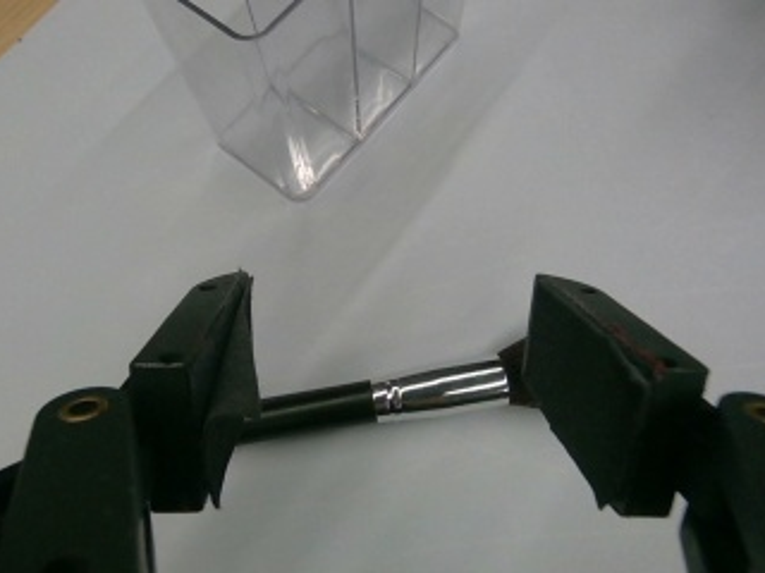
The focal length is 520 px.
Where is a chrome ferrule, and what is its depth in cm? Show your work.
Pixel: (421, 395)
Edge pixels: (373, 405), (505, 379)
Size in the image = sqrt((505 - 373)^2 + (405 - 379)^2) = 135 px
True size: about 5.0 cm
Distance = focal length * true size / size in the image = 520 * 5.0 / 135 = 19.3 cm
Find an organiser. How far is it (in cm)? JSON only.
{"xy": [300, 65], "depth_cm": 17.0}
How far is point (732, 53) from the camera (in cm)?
25.2
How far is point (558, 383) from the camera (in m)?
0.091
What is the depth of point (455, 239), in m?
0.231
